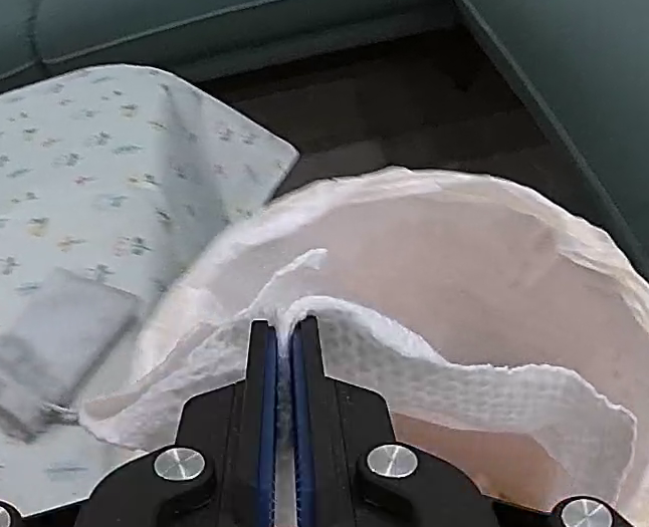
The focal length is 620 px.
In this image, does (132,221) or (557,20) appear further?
(557,20)

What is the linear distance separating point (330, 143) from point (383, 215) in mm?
795

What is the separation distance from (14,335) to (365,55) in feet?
3.609

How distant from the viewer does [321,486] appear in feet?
0.269

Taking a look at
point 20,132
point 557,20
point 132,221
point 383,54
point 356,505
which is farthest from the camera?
point 383,54

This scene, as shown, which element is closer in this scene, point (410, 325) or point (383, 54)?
point (410, 325)

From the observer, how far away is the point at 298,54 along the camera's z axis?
100.5 centimetres

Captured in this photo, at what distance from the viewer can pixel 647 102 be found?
482 mm

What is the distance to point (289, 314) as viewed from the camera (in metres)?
0.129

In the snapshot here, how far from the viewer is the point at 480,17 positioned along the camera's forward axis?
2.511 ft

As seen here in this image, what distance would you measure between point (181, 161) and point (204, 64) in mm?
560

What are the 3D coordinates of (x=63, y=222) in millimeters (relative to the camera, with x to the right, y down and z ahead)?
(-176, -25, 395)

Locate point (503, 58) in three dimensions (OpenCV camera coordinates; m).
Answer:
(0.223, -0.245, 0.711)

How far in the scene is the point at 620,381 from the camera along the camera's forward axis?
28.6 cm

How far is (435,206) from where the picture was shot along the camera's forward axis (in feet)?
1.103

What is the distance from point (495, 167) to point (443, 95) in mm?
223

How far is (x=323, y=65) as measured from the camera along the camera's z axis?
1.269m

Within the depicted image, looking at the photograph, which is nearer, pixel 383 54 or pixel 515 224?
pixel 515 224

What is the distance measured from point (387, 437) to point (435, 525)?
23 mm

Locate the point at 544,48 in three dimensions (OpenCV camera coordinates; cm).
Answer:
(24.2, -22.7, 61.9)

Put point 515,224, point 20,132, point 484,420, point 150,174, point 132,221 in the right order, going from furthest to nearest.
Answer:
point 20,132 > point 150,174 > point 132,221 > point 515,224 > point 484,420

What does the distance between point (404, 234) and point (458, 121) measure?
0.810 m

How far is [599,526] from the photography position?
6.9 cm
